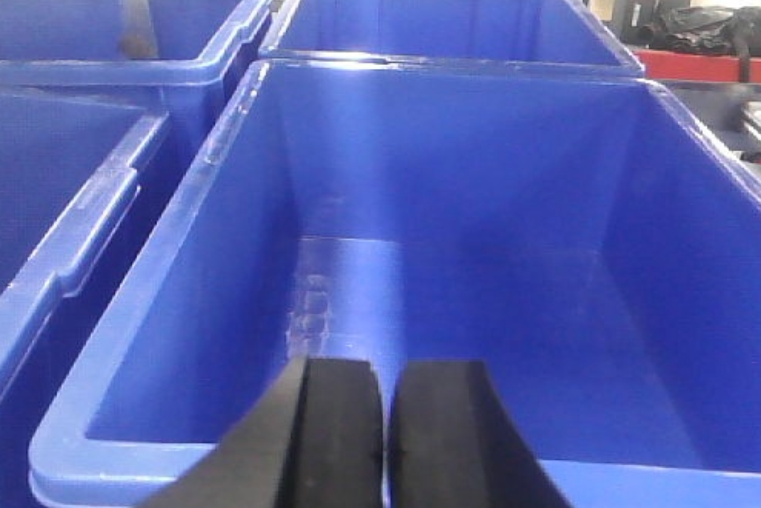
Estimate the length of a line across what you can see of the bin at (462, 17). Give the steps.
True size: about 33.7 cm
Endpoints: (281, 7), (603, 26)
Apparent size = sqrt((603 - 281)^2 + (26 - 7)^2) = 323 px
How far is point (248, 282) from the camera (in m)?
0.53
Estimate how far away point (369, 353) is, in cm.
55.7
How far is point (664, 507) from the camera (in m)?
0.25
